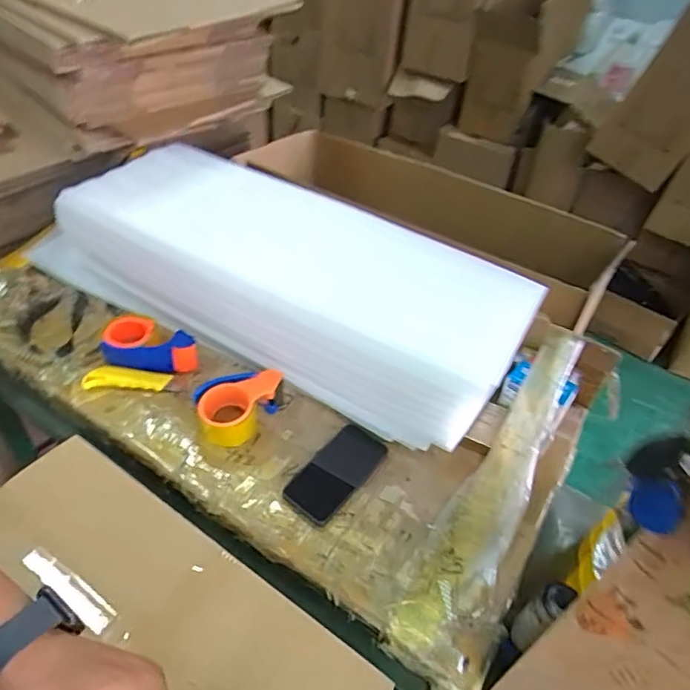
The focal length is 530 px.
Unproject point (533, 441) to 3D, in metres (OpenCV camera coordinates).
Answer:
(0.271, 0.139, 0.769)

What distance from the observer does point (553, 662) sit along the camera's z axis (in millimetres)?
502

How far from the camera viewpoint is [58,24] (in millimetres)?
892

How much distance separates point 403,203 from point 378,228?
1.532 feet

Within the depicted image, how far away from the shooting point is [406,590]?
0.658 m

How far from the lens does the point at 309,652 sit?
0.617m

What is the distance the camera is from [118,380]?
2.762 ft

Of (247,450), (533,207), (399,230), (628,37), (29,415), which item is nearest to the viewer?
(247,450)

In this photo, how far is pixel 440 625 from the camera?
630mm

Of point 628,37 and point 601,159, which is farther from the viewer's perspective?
point 628,37

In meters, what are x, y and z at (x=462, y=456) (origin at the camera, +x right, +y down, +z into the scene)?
(0.180, 0.171, 0.815)

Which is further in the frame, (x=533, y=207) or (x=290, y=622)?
(x=533, y=207)

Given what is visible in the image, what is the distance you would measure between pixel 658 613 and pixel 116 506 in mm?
619

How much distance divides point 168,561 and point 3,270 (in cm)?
64.2

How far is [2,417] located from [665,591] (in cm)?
132.2

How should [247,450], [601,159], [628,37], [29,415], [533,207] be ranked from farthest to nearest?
[628,37] → [601,159] → [533,207] → [29,415] → [247,450]

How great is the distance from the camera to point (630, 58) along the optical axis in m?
2.172

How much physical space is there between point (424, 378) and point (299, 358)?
0.199 m

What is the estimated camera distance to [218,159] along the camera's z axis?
1026 mm

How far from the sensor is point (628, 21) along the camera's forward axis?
2165 mm

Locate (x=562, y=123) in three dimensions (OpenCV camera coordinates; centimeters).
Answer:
(79.6, -81.2, 195.4)

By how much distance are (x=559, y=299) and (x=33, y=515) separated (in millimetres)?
839

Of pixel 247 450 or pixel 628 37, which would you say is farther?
pixel 628 37
